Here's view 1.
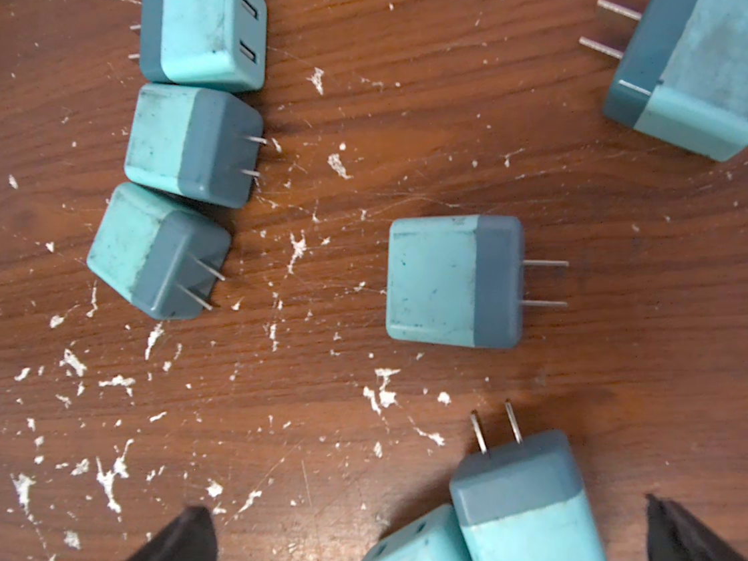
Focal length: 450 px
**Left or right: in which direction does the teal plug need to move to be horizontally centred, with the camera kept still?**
Right.

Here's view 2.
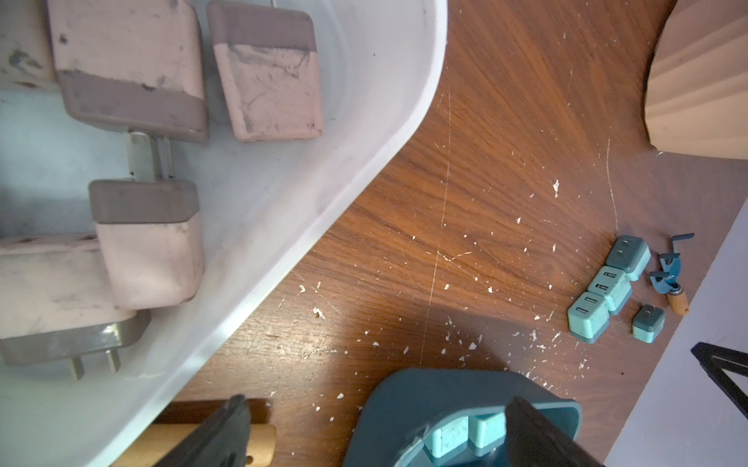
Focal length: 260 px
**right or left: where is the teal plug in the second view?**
Right.

